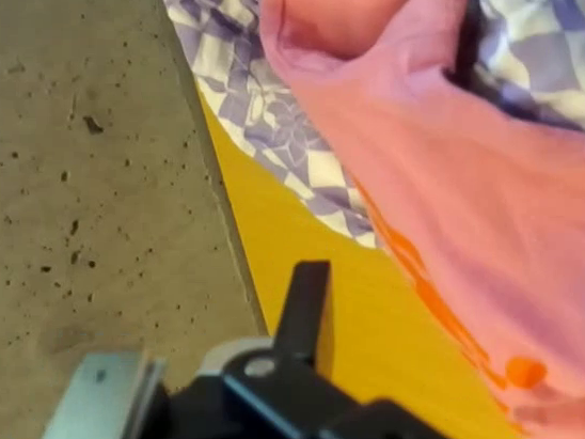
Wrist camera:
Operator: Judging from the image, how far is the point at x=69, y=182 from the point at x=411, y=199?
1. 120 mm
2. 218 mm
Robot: 2. 218 mm
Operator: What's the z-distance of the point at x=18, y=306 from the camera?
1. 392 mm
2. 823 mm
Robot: 1. 392 mm
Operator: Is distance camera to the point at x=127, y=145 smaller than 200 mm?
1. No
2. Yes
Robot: 1. No
